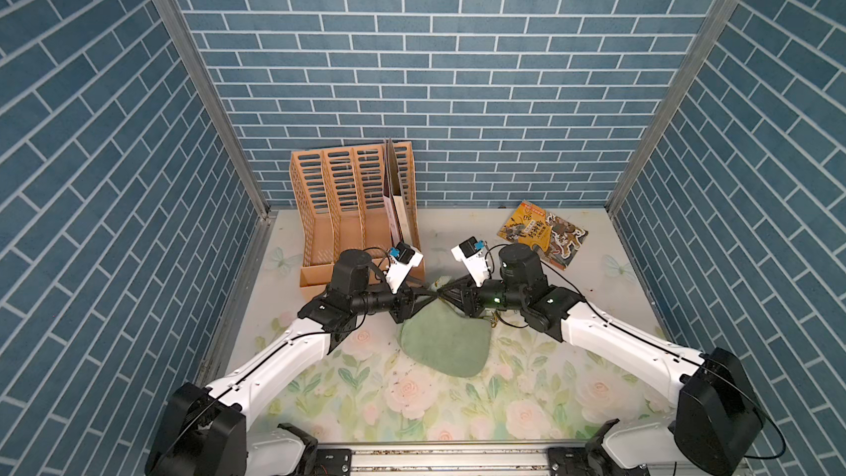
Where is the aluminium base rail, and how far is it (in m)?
(388, 471), 0.762 m
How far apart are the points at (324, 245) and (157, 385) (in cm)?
52.4
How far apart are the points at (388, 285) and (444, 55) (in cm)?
56.7
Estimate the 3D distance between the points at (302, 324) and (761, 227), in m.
0.883
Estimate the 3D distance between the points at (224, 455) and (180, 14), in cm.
89.4
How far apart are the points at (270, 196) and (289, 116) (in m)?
0.334
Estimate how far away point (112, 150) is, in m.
0.663
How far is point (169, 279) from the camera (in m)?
0.808
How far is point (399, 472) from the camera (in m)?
0.762
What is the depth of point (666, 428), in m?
0.493
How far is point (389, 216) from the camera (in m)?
0.881
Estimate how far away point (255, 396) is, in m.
0.451
